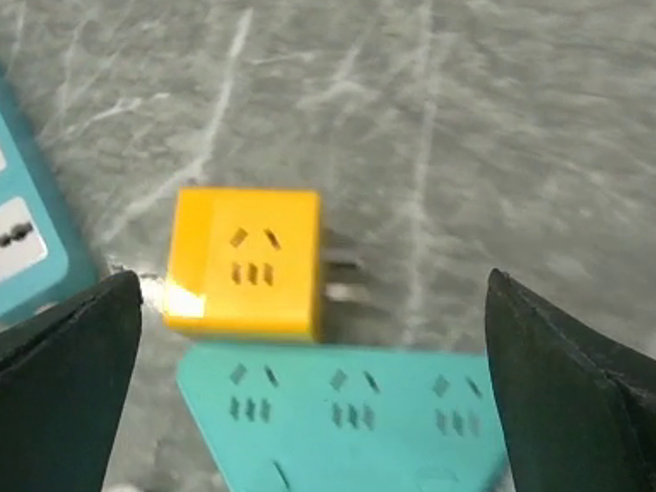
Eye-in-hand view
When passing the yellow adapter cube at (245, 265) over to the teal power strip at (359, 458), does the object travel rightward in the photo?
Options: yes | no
yes
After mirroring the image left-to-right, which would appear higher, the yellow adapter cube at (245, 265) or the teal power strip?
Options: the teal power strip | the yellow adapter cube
the yellow adapter cube
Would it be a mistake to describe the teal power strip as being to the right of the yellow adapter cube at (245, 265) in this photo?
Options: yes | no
no
